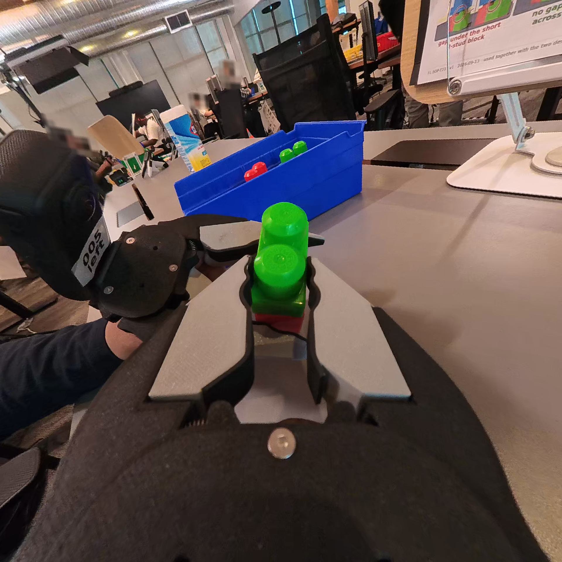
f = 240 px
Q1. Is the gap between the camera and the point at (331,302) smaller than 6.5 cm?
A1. no

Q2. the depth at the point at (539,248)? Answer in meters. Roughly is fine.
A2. ~0.21 m

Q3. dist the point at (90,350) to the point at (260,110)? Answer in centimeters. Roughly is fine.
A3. ~508 cm

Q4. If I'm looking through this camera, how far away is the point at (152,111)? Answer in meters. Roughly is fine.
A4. ~2.76 m

